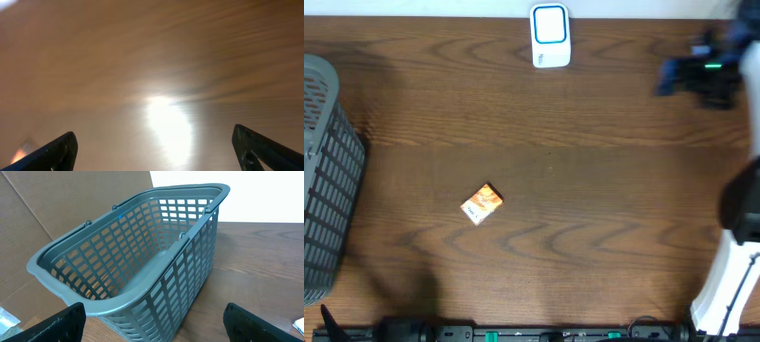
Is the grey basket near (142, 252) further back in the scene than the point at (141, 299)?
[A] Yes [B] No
[A] Yes
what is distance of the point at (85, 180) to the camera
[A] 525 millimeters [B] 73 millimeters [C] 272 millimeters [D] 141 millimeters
[A] 525 millimeters
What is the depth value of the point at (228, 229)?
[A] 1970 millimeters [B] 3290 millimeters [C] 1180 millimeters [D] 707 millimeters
[D] 707 millimeters
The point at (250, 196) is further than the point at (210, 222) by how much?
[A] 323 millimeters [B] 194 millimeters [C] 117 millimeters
[A] 323 millimeters
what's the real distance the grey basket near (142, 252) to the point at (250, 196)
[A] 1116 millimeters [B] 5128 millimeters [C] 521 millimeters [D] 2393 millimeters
[C] 521 millimeters
